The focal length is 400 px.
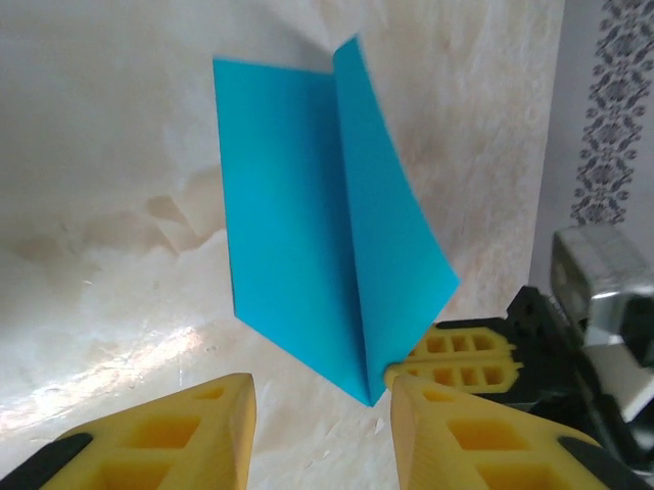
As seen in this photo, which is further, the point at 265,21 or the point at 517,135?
the point at 517,135

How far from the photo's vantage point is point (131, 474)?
60 millimetres

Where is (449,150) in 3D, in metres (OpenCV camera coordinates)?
(0.097, -0.074, 0.303)

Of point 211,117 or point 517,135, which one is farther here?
point 517,135

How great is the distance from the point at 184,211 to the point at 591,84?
673 mm

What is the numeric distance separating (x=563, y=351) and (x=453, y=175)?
0.529 ft

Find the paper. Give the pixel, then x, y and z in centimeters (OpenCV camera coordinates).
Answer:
(307, 204), at (-0.6, -2.0, 18.7)

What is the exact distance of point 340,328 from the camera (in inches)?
8.62

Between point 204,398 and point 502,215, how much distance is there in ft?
1.440

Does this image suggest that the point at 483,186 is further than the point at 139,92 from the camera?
Yes

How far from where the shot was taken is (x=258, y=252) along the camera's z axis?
16.5 centimetres

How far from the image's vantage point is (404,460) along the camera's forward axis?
0.279ft

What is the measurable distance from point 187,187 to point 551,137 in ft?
2.170

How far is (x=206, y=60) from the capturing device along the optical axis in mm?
133

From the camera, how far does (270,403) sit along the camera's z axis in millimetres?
186

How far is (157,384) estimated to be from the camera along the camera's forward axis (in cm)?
13.8

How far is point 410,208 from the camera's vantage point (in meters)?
0.155

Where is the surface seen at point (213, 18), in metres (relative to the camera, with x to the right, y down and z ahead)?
(-0.036, -0.076, 0.132)
